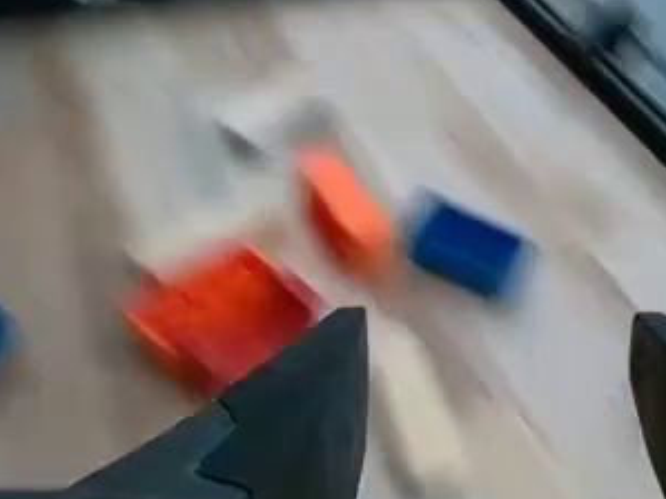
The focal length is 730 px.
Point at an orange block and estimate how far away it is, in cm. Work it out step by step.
Position in the image: (348, 219)
Edges: (301, 161), (389, 271)
Size in the image = sqrt((389 - 301)**2 + (271 - 161)**2) = 141 px
Real size ~ 7.4 cm
Depth = focal length * real size / size in the image = 730 * 7.4 / 141 = 38.3 cm
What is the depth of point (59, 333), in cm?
32.6
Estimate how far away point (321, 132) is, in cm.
45.1
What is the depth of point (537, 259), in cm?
40.3
